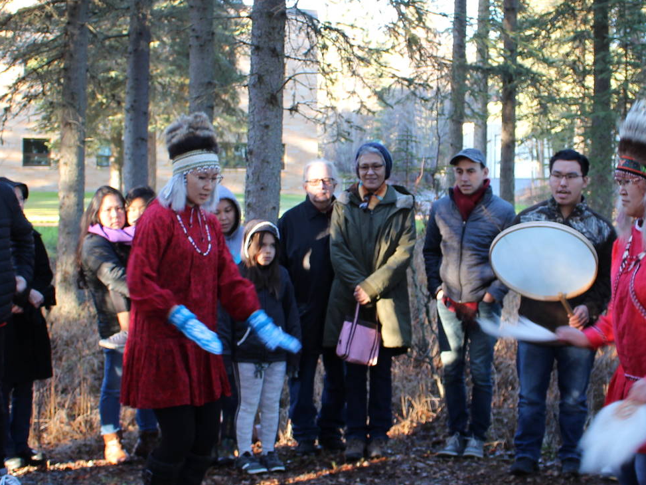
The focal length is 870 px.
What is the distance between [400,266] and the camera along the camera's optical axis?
6.46 meters

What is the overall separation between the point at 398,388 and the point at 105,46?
35.0 ft

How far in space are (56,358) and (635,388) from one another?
24.6 feet

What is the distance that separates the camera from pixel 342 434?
23.6 feet

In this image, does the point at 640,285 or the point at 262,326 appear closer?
the point at 640,285

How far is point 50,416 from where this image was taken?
7.60m

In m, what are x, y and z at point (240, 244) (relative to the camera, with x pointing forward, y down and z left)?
(6.58, 0.01, 0.61)

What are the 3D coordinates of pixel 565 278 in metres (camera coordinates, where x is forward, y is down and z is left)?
(5.29, 0.22, -1.49)

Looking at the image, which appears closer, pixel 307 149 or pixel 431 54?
pixel 431 54

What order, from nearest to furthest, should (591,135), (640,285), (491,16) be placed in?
(640,285) → (591,135) → (491,16)

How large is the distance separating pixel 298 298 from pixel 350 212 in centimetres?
87

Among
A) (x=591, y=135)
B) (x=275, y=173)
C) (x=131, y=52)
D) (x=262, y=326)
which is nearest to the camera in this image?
(x=262, y=326)

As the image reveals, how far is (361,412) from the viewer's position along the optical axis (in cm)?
670

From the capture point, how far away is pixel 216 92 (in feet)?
52.4

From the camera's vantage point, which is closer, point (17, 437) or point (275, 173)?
point (17, 437)

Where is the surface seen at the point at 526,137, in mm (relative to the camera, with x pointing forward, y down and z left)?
(20295, -2496, -4821)

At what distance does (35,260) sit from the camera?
6.35 meters

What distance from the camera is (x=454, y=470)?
635 cm

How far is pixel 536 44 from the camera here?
16.4m

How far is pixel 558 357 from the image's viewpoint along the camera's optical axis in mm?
6270

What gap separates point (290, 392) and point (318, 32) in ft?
12.7

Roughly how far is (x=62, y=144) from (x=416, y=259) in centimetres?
515

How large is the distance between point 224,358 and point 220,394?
65.0 inches
